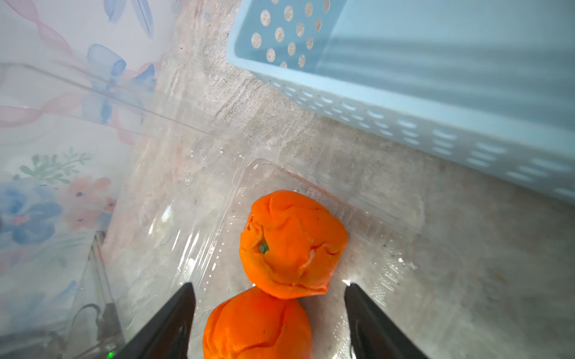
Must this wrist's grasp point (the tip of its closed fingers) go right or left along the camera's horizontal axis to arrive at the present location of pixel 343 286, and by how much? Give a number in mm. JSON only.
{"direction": "right", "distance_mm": 43}

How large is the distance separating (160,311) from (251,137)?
0.165m

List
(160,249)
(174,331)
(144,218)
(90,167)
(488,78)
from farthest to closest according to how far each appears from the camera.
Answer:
(90,167) → (144,218) → (160,249) → (488,78) → (174,331)

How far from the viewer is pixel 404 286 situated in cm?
11.9

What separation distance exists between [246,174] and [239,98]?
0.089 m

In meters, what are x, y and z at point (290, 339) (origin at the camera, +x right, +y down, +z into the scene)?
(0.006, 0.088, 0.118)

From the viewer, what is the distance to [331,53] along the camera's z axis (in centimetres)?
17.1

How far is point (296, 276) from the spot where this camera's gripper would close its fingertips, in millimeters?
25

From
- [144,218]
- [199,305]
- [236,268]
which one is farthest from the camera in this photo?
[144,218]

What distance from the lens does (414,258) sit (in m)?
0.119

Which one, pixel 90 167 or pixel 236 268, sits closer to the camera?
pixel 236 268

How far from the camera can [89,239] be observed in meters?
0.480

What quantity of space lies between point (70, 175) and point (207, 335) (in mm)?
492

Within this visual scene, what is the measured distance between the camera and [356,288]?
0.270 feet

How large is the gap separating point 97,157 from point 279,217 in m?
0.500

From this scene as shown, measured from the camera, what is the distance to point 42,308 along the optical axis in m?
0.457

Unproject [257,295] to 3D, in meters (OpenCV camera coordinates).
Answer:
(-0.015, 0.069, 0.129)

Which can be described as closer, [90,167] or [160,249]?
[160,249]

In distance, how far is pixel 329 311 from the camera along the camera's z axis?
0.465 ft

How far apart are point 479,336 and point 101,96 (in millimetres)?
593

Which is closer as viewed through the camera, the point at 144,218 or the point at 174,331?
the point at 174,331

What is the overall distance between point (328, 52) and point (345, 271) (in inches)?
6.49

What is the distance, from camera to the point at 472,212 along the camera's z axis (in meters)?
0.107

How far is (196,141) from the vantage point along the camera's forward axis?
28.1cm

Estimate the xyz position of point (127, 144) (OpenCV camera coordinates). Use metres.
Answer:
(-0.345, -0.074, 0.456)

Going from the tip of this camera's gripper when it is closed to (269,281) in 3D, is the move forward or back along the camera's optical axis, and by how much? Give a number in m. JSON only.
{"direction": "forward", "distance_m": 0.024}

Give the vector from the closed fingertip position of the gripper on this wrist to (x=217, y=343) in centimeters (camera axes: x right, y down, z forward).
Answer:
(-3.8, 4.0, 2.4)
